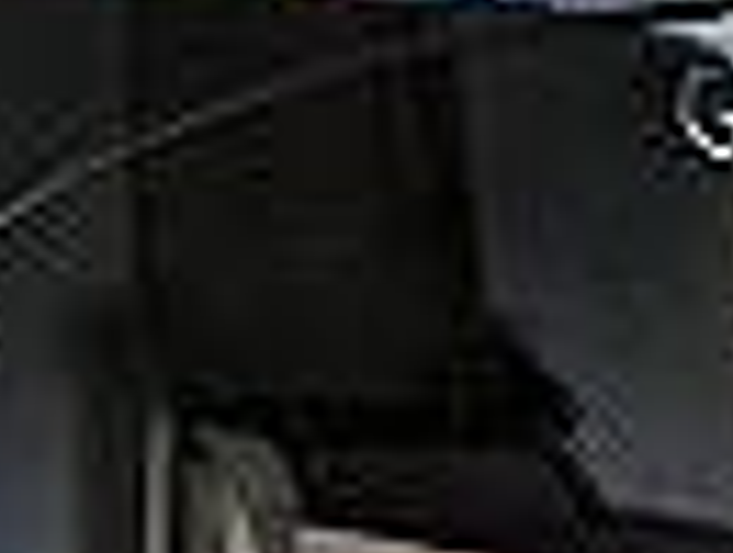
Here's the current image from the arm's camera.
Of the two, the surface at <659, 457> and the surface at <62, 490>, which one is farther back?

the surface at <659, 457>

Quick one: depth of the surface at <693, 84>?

0.652 m

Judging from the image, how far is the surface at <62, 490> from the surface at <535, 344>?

0.262 m

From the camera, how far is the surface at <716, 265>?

0.640 m

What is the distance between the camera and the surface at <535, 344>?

0.553 m

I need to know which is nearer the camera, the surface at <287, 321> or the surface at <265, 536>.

the surface at <265, 536>

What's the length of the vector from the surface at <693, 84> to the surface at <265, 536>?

0.426 m

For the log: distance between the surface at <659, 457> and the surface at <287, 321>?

0.213 m

